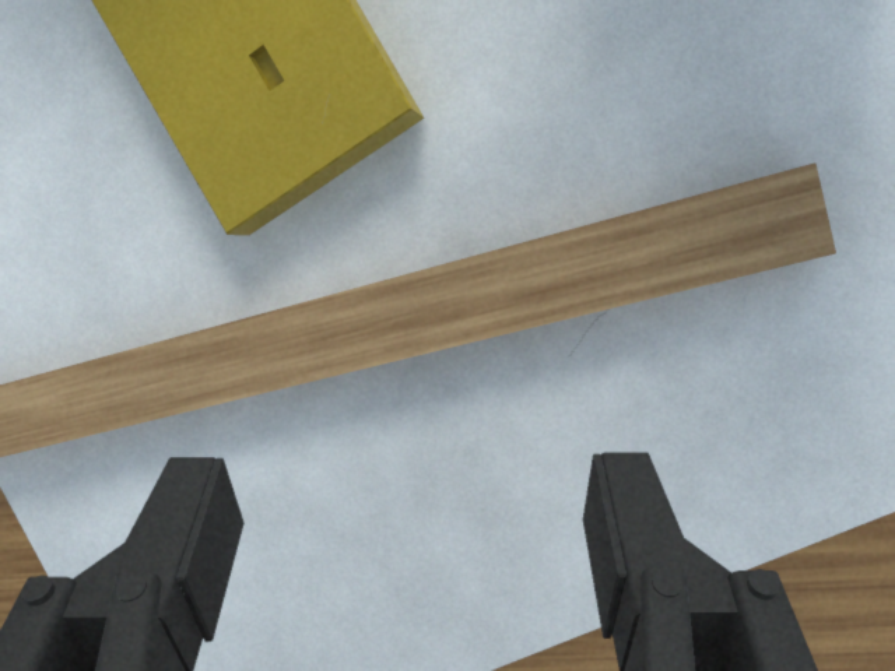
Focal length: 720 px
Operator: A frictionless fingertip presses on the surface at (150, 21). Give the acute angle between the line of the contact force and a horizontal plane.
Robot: 90°
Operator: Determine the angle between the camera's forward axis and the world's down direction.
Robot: 14°
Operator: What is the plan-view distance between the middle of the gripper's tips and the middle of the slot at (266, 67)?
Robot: 10.4 centimeters
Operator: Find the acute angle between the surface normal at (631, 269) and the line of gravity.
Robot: 0°
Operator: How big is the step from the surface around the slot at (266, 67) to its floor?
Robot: 0.3 centimeters
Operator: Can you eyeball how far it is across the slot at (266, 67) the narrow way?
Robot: 0.5 centimeters
